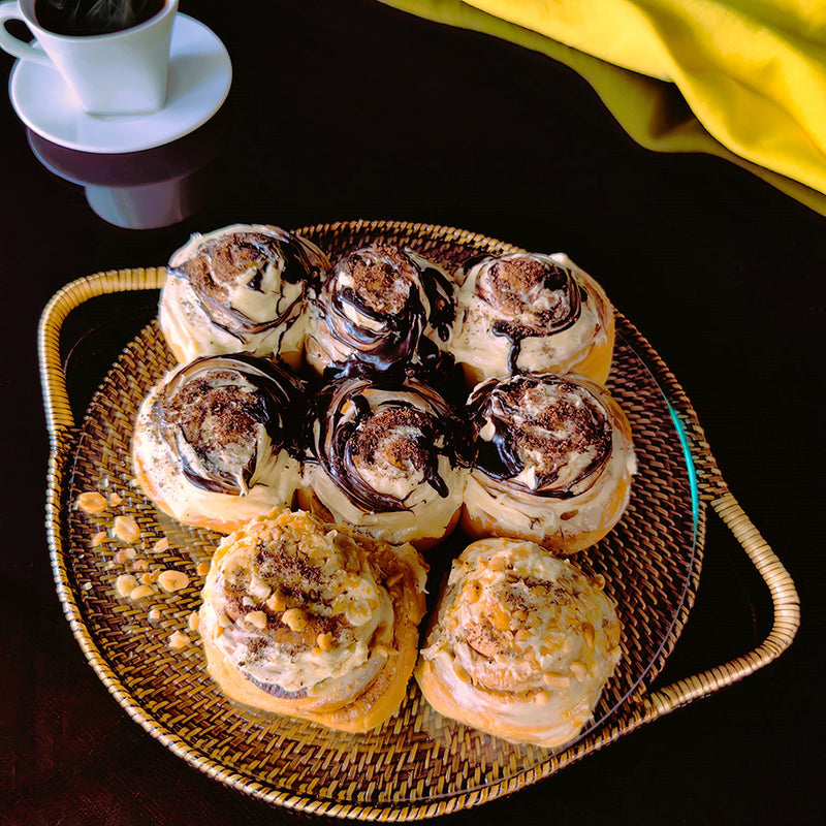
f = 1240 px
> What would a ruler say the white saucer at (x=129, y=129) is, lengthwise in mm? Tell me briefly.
Roughly 129 mm at its longest.
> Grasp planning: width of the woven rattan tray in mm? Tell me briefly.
roughly 374 mm
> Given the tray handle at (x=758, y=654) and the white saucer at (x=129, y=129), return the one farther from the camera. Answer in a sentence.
That would be the white saucer.
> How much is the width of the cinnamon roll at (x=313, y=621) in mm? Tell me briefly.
Looks like 101 mm.
